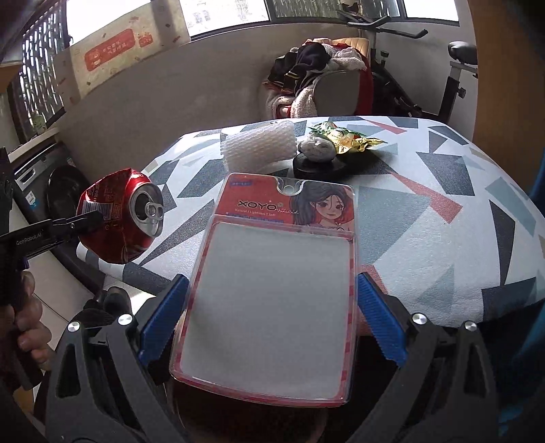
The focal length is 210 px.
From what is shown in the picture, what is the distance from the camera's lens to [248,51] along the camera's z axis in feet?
3.257

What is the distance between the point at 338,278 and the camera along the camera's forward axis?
11.5 centimetres

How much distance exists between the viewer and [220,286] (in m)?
0.114

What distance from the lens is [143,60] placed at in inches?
33.20

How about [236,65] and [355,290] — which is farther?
[236,65]

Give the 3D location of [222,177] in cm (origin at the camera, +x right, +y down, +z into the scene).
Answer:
(-9.6, -7.8, 38.5)

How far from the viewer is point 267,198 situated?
0.151 meters

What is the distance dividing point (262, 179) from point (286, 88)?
104.5 centimetres

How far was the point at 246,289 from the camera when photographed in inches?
4.47

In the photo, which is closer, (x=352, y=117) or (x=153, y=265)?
(x=153, y=265)

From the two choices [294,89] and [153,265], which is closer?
[153,265]

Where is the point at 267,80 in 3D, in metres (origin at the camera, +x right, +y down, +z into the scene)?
(-0.028, -0.809, 1.046)

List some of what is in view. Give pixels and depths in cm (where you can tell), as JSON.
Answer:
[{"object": "clear blister pack", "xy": [273, 290]}, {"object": "black disc", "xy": [320, 165], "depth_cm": 30.6}]

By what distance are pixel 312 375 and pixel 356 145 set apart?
307 mm

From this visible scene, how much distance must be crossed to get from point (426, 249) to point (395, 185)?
12.0cm

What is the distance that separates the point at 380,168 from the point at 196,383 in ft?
1.157

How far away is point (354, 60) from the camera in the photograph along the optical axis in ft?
2.338

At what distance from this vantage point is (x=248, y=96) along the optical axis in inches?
46.54
